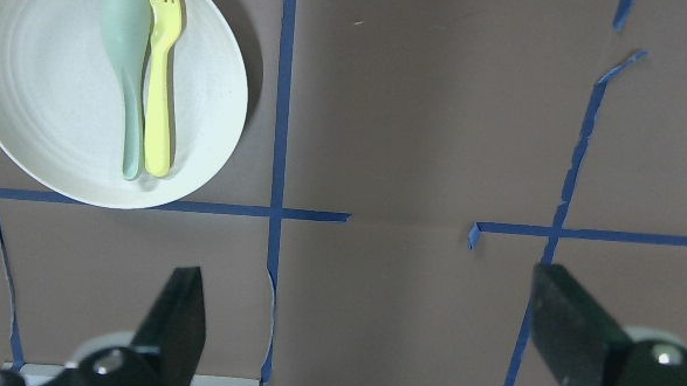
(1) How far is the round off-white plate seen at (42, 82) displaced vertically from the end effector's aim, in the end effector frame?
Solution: up by 3.3 centimetres
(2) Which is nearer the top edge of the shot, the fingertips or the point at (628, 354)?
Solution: the fingertips
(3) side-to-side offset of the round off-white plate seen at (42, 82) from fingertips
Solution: left by 23.0 centimetres
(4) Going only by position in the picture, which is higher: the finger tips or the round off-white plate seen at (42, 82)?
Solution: the round off-white plate seen at (42, 82)
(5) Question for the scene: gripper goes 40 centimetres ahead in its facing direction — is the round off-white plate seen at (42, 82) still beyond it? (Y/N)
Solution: N
